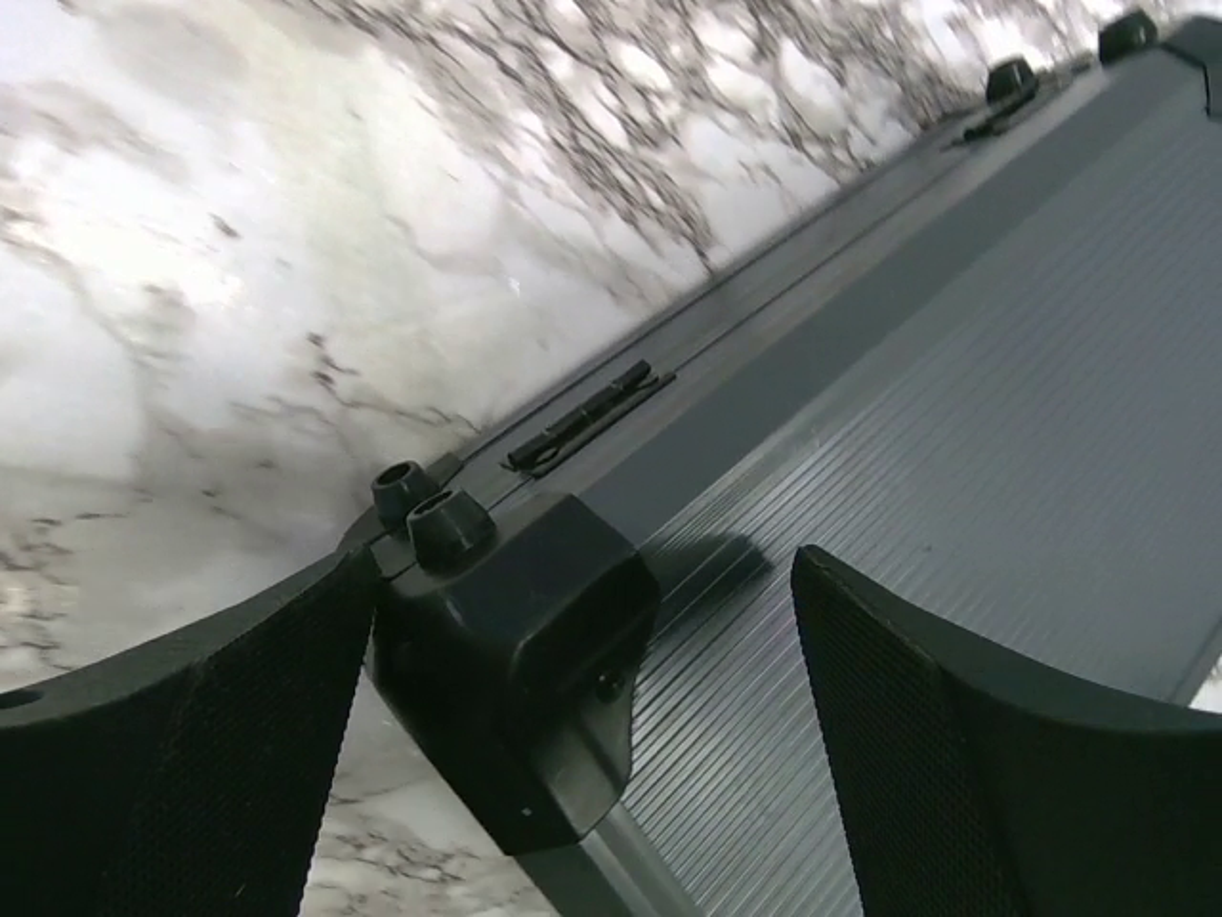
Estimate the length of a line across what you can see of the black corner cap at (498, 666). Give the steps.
Actual size ≈ 5.1 cm
Edges: (373, 645), (631, 690)
Size in the image = sqrt((631 - 373)^2 + (690 - 645)^2) = 262 px
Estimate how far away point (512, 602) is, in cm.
12.7
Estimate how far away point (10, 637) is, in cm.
17.0
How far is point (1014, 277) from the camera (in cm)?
18.9
